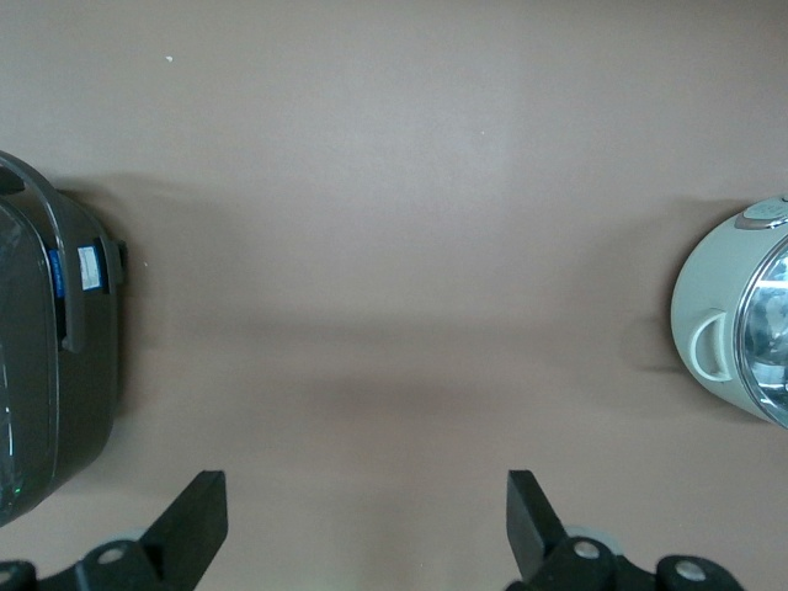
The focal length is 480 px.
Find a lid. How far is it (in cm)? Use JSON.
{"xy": [28, 369], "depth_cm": 42.8}
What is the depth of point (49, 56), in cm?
54.8
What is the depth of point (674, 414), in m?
0.605
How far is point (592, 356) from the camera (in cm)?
59.5
